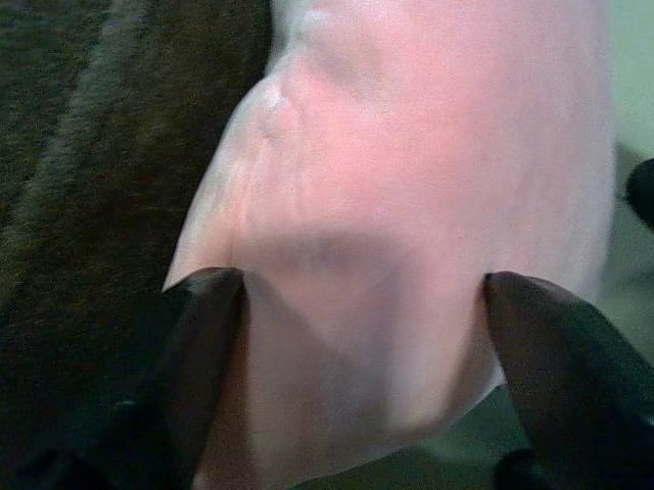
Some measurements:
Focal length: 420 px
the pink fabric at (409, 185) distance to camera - 3.8 in
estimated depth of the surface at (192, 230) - 4.3 in
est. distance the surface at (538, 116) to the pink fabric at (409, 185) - 2.3 in
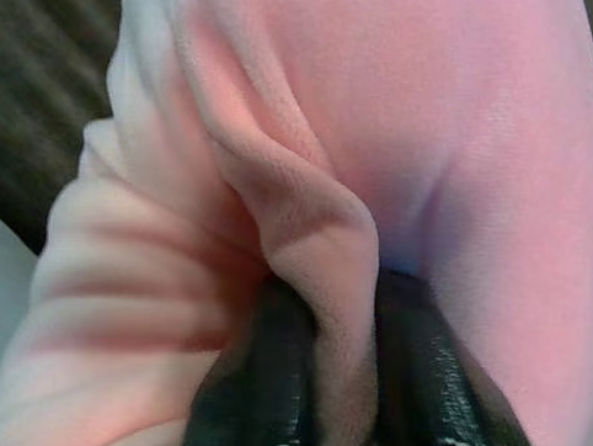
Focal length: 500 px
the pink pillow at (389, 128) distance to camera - 3.3 in
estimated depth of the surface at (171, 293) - 4.3 in
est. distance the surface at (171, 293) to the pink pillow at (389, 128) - 2.3 in
